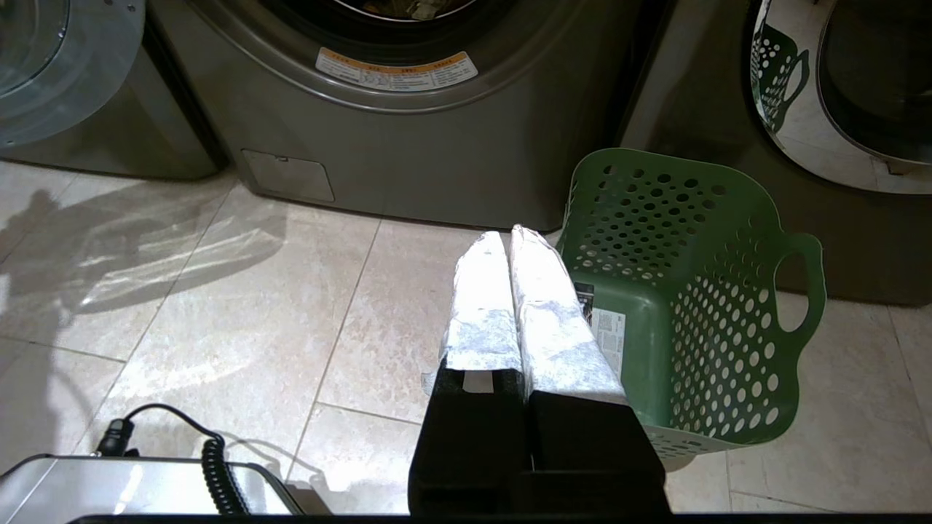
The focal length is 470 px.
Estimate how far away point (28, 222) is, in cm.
95.1
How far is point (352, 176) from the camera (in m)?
0.878
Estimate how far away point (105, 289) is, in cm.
87.8
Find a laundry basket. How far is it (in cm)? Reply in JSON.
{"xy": [674, 241], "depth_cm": 78.3}
